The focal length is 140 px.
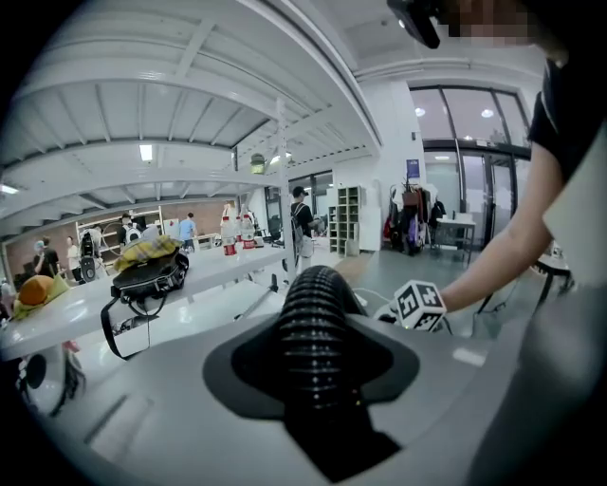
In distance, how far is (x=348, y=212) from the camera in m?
3.325

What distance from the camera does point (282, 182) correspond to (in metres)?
0.769

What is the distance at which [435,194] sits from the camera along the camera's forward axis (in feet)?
7.583

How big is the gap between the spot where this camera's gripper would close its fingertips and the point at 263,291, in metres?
1.029

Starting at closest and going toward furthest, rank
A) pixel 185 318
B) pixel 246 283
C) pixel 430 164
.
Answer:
pixel 185 318 → pixel 246 283 → pixel 430 164

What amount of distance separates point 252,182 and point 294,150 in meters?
3.282

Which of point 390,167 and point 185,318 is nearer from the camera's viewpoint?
point 185,318

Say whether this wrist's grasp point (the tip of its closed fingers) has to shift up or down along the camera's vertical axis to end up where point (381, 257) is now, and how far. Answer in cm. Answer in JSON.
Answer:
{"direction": "down", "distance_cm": 23.7}

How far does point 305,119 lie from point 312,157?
6.249ft

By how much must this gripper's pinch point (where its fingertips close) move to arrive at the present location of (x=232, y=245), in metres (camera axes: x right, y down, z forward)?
(-0.373, -0.041, 0.545)

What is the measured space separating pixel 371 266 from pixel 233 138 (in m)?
2.472

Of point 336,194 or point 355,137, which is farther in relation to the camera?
point 336,194

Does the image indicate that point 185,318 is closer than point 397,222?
Yes

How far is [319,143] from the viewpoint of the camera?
115.55 inches

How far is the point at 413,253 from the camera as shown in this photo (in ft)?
8.454

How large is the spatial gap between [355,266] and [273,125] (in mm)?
2945

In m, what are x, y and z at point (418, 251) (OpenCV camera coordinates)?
(2.386, 0.175, 2.602)

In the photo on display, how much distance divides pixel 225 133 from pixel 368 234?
3156 millimetres

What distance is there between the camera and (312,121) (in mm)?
1901

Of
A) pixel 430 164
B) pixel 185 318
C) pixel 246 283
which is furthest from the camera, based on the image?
pixel 430 164

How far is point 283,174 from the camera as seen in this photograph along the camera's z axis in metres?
0.771

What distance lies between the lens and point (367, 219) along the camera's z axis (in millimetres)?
3113

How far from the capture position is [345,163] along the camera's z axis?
348.5 cm

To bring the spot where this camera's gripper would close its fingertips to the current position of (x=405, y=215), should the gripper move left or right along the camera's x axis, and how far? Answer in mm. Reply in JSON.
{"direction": "right", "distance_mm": 1983}

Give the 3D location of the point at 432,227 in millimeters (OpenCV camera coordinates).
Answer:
(2731, -339, 2504)

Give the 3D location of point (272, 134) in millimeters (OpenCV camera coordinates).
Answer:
(-676, -2133, 2365)

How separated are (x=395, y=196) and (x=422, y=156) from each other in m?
1.262
